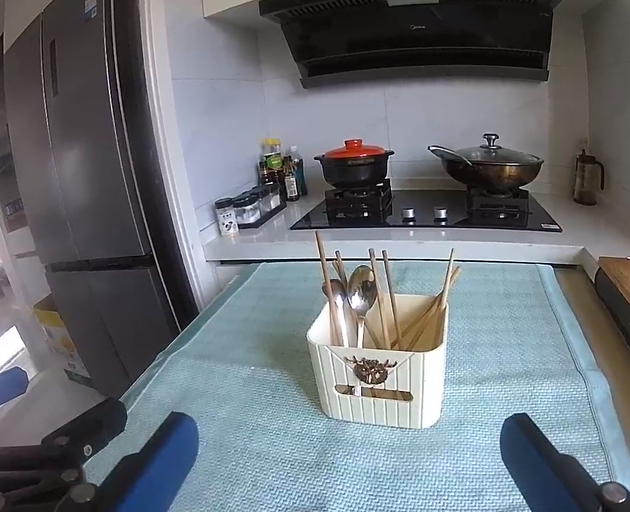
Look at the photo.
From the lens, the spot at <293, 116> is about 142 cm away.
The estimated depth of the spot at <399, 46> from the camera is 107 cm.
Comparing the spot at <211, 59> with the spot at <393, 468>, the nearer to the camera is the spot at <393, 468>.
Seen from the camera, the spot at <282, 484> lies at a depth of 37 cm.
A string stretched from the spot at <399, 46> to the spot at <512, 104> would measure 46 cm.
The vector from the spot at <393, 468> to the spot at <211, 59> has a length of 122 cm.
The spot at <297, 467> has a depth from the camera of 39 cm.
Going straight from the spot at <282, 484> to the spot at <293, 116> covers 135 cm.
